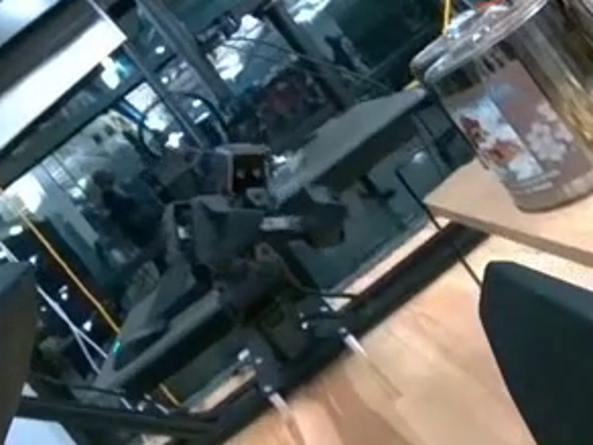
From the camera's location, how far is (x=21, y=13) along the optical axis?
3.71m

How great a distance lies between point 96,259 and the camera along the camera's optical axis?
13.058 feet

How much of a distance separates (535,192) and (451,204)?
0.12 meters

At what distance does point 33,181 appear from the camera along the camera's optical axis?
3911mm

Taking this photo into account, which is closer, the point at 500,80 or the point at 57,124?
the point at 500,80

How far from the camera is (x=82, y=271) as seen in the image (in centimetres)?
399.1

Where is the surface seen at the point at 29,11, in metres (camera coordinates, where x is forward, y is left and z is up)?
(3.715, 1.605, 1.270)

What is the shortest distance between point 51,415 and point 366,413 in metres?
0.37

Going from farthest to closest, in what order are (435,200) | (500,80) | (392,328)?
(392,328) > (435,200) > (500,80)

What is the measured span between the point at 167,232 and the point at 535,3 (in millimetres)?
388

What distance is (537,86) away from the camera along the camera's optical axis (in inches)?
13.11

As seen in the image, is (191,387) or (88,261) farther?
(88,261)

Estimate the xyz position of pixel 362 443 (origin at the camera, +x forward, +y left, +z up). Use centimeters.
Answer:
(59.6, -5.4, -19.0)

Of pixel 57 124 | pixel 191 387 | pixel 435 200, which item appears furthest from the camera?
pixel 57 124

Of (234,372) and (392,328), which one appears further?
(234,372)

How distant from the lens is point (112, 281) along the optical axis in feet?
13.12

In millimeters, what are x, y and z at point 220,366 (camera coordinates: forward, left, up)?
(1057, 124, -228)

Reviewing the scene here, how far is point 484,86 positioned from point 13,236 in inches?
160.25

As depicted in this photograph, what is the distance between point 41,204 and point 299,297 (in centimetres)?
350.0

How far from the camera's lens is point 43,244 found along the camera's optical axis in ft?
13.01

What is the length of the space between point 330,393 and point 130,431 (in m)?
0.25

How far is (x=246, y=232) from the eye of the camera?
0.58 m

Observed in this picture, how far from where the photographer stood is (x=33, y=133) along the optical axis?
3.89 meters
